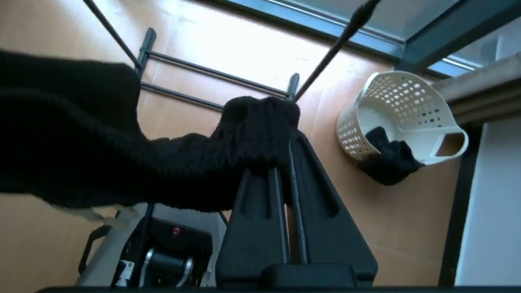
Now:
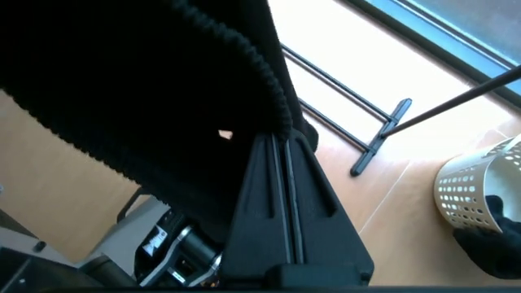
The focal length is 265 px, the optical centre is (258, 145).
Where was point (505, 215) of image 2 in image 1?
[388, 138]
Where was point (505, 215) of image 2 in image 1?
[389, 138]
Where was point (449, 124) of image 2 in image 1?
[332, 83]
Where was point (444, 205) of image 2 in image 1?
[346, 147]
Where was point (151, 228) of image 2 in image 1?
[116, 264]
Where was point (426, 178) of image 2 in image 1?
[330, 132]
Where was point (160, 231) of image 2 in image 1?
[127, 263]
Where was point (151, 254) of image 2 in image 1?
[125, 286]
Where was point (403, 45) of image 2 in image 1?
[277, 30]
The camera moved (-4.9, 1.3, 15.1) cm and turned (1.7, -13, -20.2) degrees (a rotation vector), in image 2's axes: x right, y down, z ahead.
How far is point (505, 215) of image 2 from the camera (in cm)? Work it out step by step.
Same point in image 1: (388, 138)
Lens distortion: small
Without the rotation = (388, 138) rotated by (-1.7, 13, 20.2) degrees = (464, 209)
Parallax in x = 464 - 505 = -41 px
Pixels from centre = 464 - 258 = 206 px
Depth = (focal length · move right - pixels from centre · move ahead) / parallax = (265 · (-4.9) - 206 · 15.1) / (-41) = (-1298.5 - 3110.6) / (-41) = -4409.1 / (-41) = 107.5 cm
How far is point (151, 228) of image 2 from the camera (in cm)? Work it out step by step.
Same point in image 1: (116, 264)
Lens distortion: small
Without the rotation = (116, 264) rotated by (-1.7, 13, 20.2) degrees = (155, 219)
Parallax in y = 219 - 228 = -9 px, too small to triangulate
Depth by eye ≈ 90.0 cm
